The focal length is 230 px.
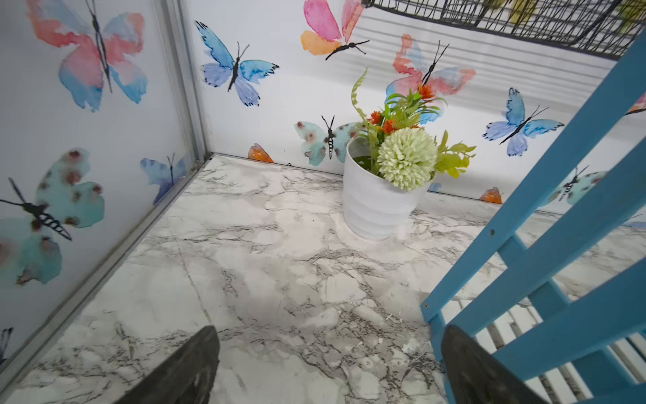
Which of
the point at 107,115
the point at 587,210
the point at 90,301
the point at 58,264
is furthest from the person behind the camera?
the point at 107,115

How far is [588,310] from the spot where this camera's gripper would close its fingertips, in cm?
14.9

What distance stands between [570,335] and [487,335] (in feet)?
0.500

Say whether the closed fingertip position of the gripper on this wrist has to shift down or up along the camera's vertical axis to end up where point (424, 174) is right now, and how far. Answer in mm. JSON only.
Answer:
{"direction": "up", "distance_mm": 81}

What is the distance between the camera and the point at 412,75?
39.4 cm

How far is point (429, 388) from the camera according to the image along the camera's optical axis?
225 millimetres

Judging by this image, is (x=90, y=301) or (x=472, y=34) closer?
(x=90, y=301)

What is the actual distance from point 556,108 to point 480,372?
1.815ft

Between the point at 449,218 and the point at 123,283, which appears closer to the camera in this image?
the point at 123,283

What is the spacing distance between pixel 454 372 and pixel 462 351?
0.042 ft

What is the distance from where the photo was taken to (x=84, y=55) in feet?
0.896

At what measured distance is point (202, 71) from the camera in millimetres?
413

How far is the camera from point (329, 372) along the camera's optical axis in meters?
0.221

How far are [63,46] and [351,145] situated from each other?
0.348 meters

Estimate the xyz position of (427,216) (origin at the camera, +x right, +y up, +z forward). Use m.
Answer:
(0.192, -0.019, 0.428)

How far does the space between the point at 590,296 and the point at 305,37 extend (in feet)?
1.421

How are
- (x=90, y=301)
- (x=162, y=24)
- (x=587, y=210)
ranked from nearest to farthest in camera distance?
(x=587, y=210), (x=90, y=301), (x=162, y=24)

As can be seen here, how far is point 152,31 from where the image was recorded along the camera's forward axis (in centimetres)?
35.1

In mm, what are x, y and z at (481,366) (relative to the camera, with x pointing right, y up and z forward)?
(44, -43, 64)

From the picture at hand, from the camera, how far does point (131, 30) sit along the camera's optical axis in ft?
1.056

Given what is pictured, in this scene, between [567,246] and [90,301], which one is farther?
[90,301]

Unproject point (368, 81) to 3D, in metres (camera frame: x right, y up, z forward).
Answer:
(0.075, 0.207, 0.405)

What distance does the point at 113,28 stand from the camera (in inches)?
11.73

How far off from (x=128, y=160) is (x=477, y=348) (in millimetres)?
468

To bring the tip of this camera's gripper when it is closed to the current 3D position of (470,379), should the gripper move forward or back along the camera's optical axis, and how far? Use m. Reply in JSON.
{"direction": "back", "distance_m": 0.026}

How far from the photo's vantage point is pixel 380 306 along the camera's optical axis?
0.914ft

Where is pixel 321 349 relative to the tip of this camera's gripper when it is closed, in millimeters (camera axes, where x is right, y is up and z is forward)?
(-5, -89, 139)
